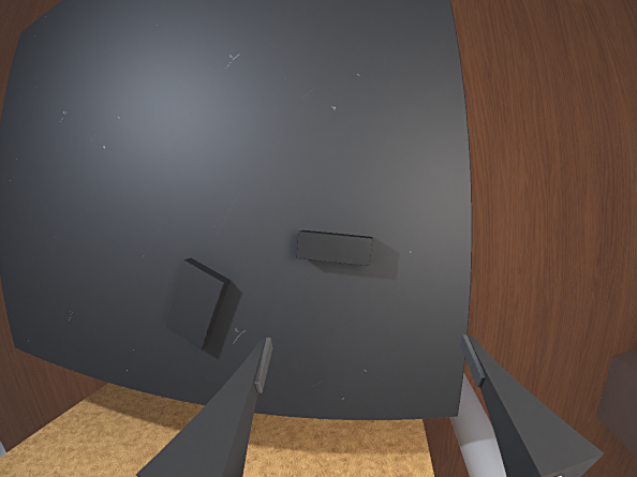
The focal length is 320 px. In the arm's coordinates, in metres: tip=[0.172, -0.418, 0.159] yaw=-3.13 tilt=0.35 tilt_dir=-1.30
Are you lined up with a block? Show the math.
Block: at (335, 248)
Spot straight below the gripper: (371, 262)
Error right in the image: about -0.041 m
Error up in the image: about 0.020 m
Image right, in the arm's axes = (cos(yaw), sin(yaw)) = (cos(-3.13), sin(-3.13)) = (-1.000, -0.012)
Image up, in the arm's axes = (-sin(yaw), cos(yaw)) = (0.012, -1.000)
Move = error right * image right + error up * image up = -0.041 * (-1.000, -0.012) + 0.020 * (0.012, -1.000) = (0.041, -0.020) m
New position = tip + move = (0.172, -0.418) + (0.041, -0.020) = (0.213, -0.438) m
Distance to move = sqrt(0.041^2 + (-0.020)^2) = 0.046 m
Lined up (within 0.02 m)? 0.046 >= 0.02, so no
